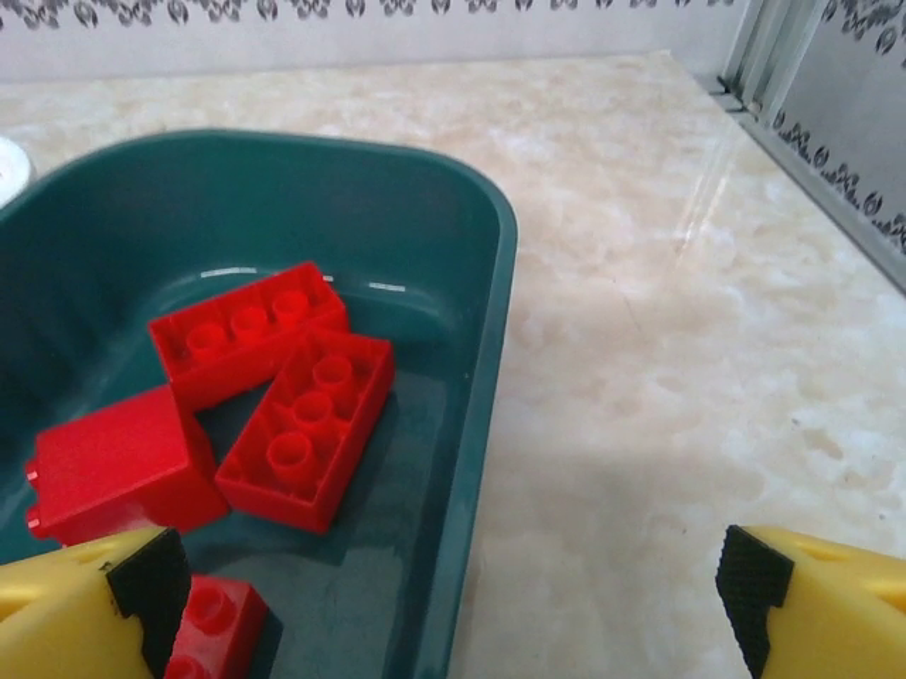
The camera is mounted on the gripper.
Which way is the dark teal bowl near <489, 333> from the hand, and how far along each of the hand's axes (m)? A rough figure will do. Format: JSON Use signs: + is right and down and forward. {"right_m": 0.01, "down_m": -0.01, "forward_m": 0.06}
